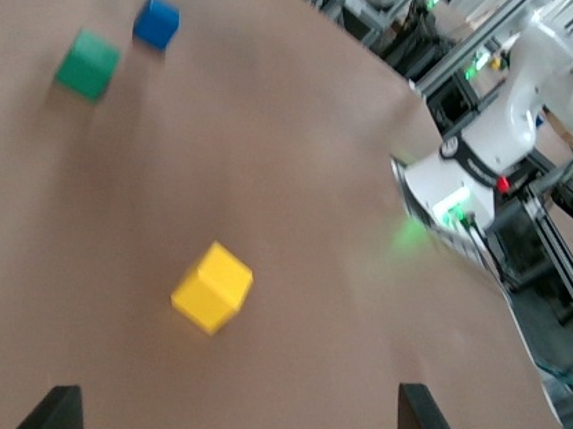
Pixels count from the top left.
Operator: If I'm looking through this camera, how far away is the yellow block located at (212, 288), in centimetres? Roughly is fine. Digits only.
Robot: 48
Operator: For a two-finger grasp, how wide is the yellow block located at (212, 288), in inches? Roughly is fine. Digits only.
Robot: 3
